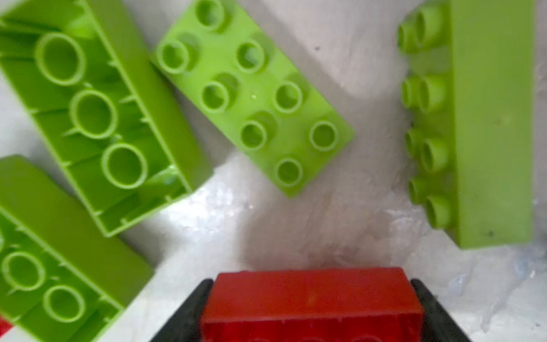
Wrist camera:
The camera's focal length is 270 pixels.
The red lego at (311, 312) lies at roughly 7.8 centimetres from the camera.
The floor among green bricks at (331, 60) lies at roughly 9.3 centimetres from the camera.
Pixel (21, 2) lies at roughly 8.0 centimetres from the camera.
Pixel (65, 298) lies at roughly 11.2 centimetres from the camera.
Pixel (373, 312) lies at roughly 7.6 centimetres from the camera.
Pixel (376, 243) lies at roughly 10.8 centimetres from the camera.
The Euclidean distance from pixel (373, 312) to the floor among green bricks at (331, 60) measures 7.5 centimetres.
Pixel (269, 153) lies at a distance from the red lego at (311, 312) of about 4.6 centimetres.
